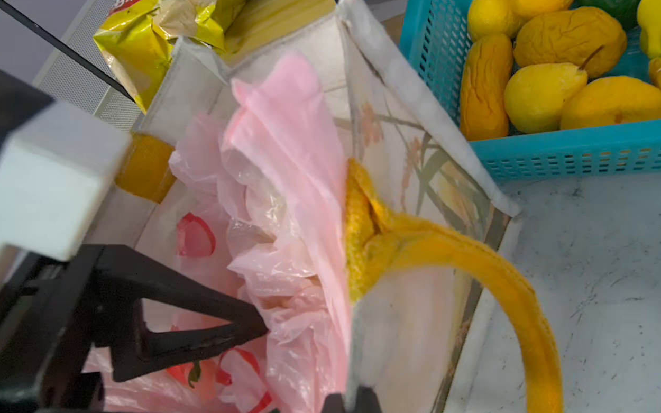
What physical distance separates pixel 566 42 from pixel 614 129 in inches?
5.19

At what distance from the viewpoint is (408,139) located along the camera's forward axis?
0.494 feet

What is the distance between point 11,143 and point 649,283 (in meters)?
0.345

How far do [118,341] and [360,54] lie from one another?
0.534 ft

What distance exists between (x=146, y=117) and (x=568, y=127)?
0.296 m

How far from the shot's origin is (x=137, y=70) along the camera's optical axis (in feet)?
1.045

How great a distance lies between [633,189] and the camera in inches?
10.68

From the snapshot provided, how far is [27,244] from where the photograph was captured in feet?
0.295

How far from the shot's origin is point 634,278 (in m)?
0.249

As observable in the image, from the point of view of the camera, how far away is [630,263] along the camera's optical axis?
254 mm

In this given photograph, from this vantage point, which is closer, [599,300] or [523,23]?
[599,300]

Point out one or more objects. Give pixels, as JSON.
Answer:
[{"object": "yellow handle", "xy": [536, 339]}]

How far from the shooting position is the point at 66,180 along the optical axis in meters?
0.086

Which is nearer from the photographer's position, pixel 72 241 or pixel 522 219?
pixel 72 241

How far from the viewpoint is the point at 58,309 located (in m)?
0.134

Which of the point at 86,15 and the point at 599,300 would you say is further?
the point at 86,15

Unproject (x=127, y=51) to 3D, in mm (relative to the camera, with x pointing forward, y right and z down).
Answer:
(317, -175, -125)

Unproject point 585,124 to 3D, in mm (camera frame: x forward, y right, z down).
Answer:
(255, 189, -57)
